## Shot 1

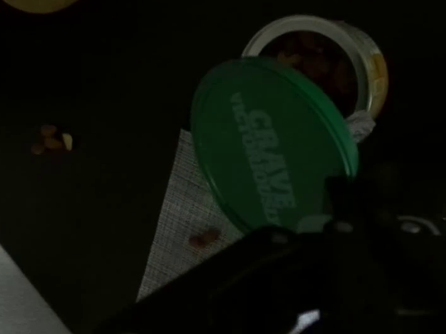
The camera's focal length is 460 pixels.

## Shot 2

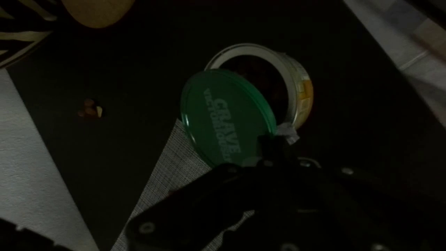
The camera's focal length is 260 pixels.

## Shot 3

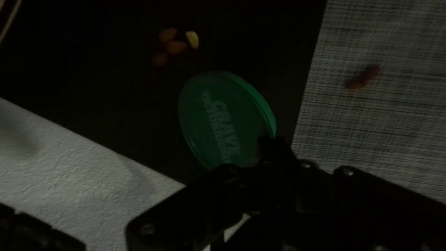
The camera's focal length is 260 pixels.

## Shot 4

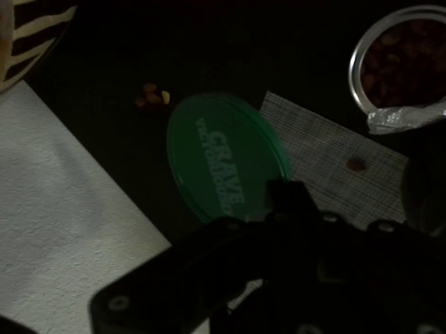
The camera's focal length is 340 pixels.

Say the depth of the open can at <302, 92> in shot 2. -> 19.4 cm
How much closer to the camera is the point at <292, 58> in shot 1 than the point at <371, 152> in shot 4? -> 5.5 cm
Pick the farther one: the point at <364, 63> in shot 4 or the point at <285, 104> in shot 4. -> The point at <285, 104> in shot 4
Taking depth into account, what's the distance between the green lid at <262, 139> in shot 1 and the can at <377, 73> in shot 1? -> 13.0 cm
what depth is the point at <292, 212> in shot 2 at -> 8.7 cm
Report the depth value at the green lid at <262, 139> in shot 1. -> 18.2 cm
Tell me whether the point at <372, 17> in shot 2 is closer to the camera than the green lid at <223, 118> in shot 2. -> No
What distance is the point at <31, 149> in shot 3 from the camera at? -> 29.0 cm
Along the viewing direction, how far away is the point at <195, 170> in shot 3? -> 33.7 cm
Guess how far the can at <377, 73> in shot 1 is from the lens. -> 27.4 cm
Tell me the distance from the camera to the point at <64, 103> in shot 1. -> 45.4 cm
